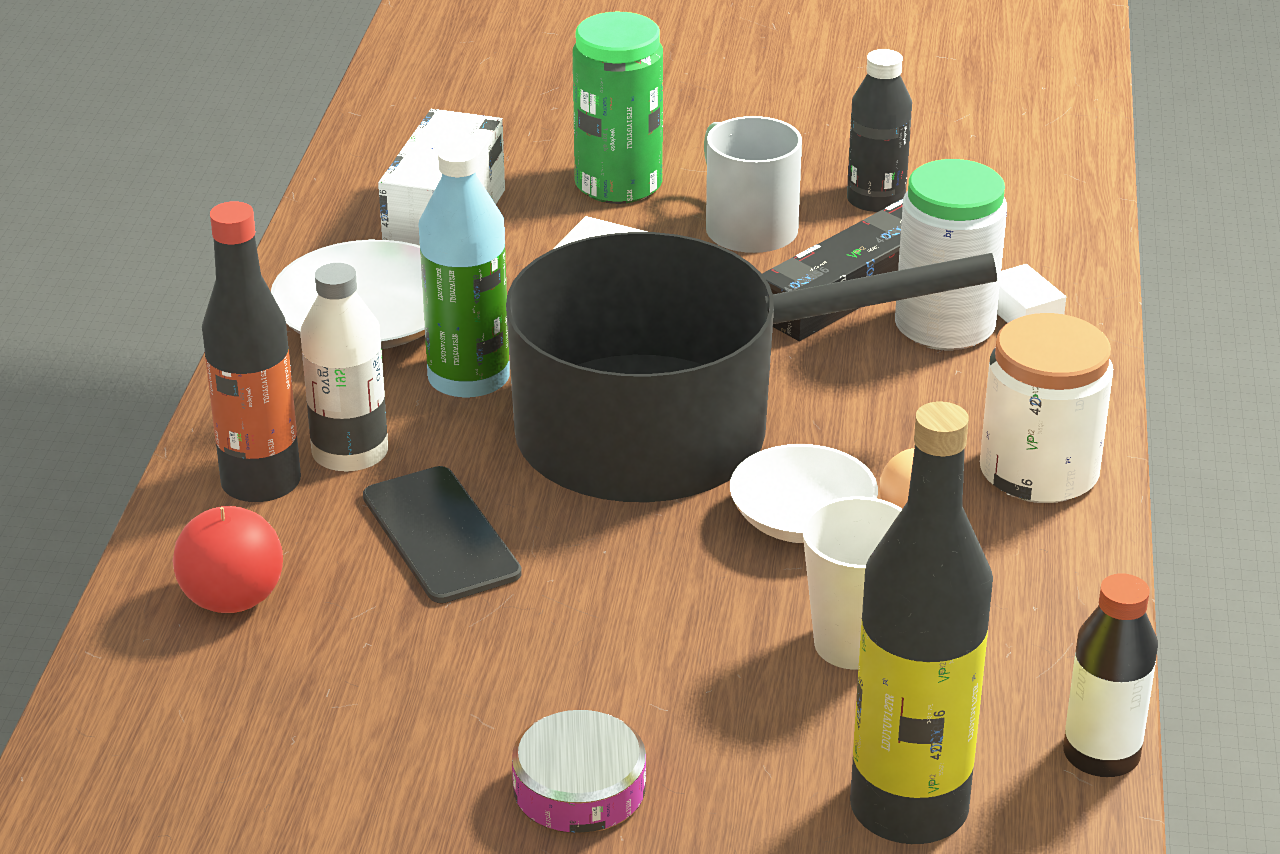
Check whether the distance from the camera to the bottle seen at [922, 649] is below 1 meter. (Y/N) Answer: N
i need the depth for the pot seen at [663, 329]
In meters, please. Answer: 2.00 meters or so.
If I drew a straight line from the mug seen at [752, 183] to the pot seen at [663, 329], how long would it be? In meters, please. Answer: approx 0.18 meters
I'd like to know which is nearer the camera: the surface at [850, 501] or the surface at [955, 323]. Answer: The surface at [850, 501], it seems.
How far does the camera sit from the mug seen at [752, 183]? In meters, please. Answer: It's about 2.11 meters away.
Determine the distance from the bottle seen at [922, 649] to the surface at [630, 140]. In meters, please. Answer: I'd say 0.81 meters.
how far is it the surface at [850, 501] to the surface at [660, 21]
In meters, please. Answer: I get 0.93 meters.
